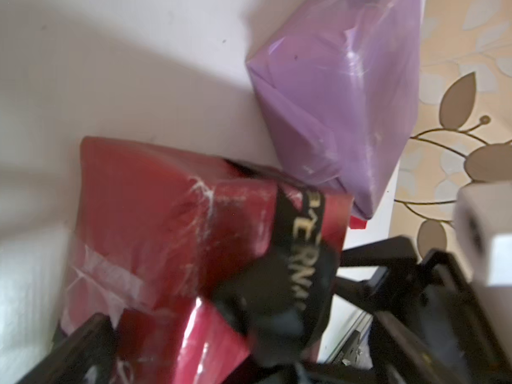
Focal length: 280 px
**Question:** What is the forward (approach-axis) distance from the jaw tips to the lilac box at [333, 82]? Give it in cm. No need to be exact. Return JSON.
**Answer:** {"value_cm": 10}

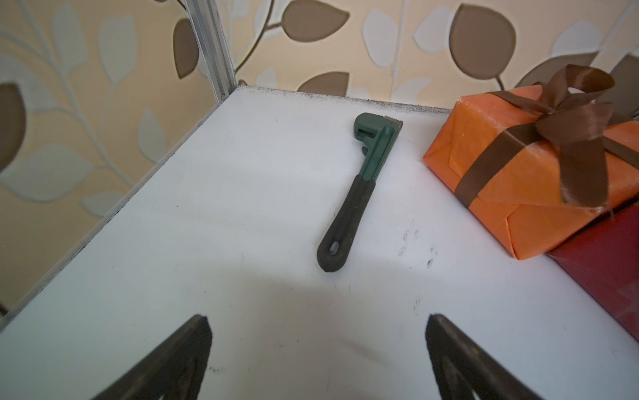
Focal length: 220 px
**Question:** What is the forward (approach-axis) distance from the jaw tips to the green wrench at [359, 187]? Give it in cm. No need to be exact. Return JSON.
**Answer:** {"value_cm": 16}

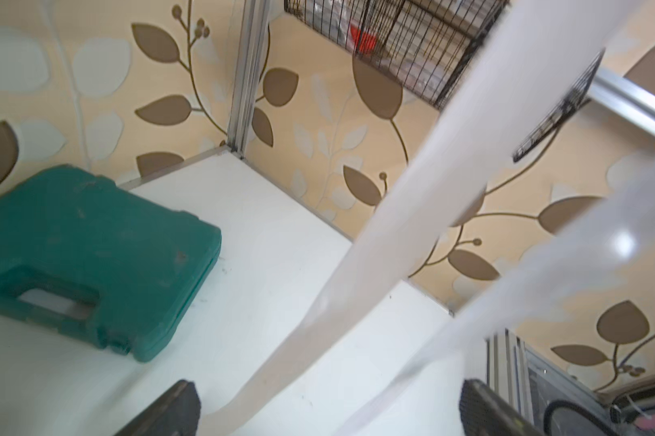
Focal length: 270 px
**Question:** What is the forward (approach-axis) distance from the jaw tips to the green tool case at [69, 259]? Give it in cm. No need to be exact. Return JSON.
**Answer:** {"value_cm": 20}

